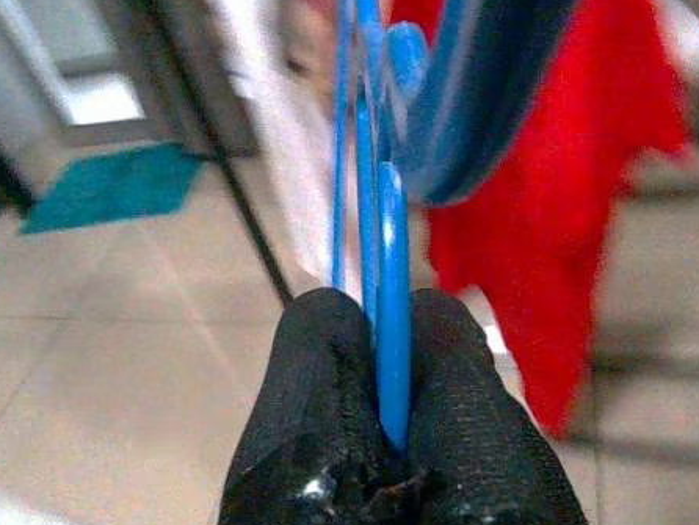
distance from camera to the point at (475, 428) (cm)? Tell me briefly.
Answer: The point at (475, 428) sits 6.4 cm from the camera.
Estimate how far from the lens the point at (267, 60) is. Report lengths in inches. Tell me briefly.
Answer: The z-distance from the camera to the point at (267, 60) is 21.4 in.
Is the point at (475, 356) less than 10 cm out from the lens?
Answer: Yep
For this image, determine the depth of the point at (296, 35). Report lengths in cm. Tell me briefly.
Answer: The point at (296, 35) lies at roughly 47.2 cm from the camera.
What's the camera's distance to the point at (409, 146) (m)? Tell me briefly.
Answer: The point at (409, 146) is at a depth of 0.061 m.
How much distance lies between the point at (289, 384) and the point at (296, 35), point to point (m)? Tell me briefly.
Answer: The estimated distance from the point at (296, 35) to the point at (289, 384) is 0.444 m.
